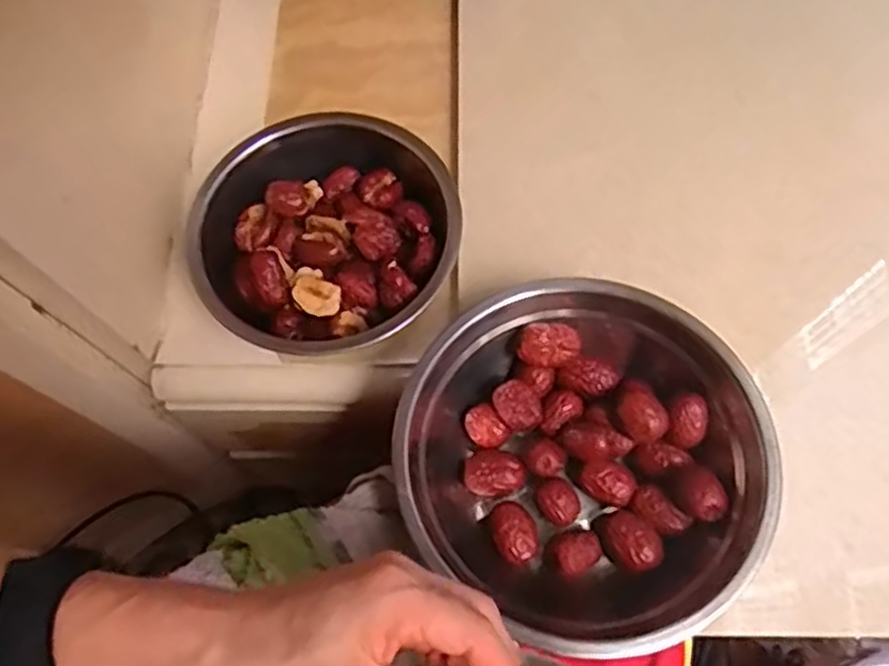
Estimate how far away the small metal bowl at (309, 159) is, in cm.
47.8
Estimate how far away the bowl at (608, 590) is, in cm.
40.9
